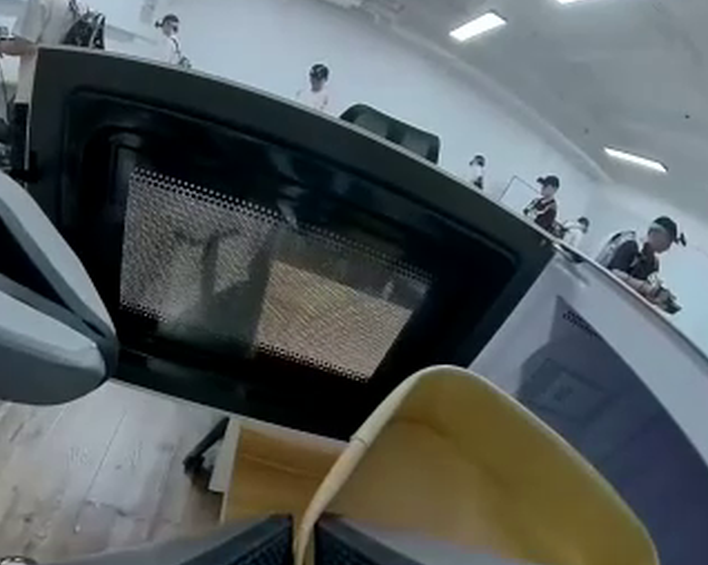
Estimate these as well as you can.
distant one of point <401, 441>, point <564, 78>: Point <564, 78>
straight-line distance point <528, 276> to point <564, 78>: 580.2 cm
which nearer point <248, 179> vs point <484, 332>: Point <248, 179>
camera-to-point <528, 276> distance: 22.6 cm
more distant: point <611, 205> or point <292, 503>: Point <611, 205>
